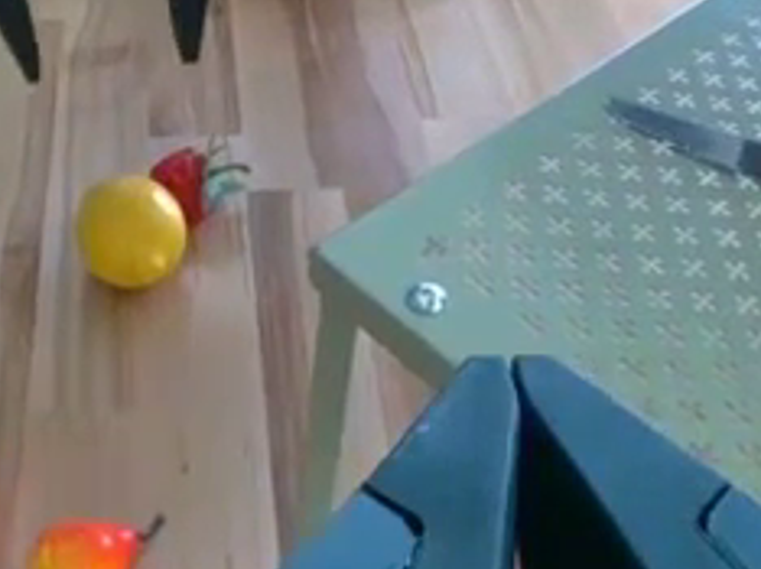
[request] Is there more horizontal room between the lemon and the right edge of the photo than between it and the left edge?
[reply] yes
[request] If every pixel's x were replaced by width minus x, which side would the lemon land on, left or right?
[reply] right
